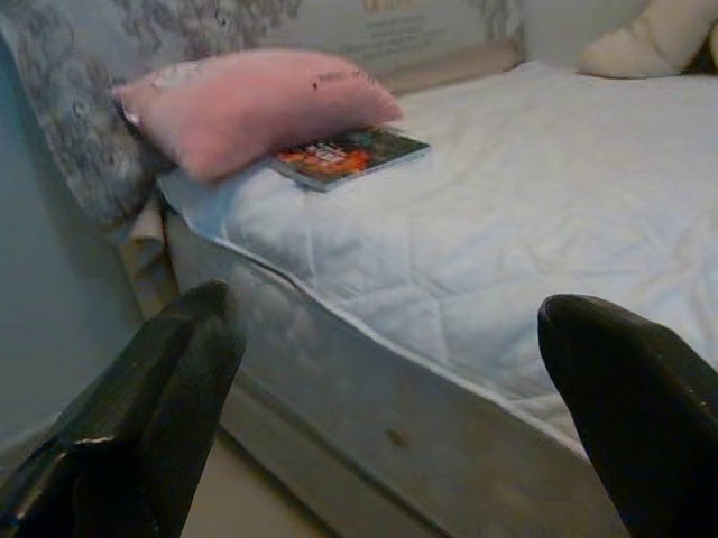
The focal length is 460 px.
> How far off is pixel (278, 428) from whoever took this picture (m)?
0.725 meters
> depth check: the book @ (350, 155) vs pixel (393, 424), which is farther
The book @ (350, 155)
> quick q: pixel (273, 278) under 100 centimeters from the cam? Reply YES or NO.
YES
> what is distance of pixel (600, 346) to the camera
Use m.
0.080 meters
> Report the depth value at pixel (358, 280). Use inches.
18.5 inches
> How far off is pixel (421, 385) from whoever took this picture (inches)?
16.5 inches
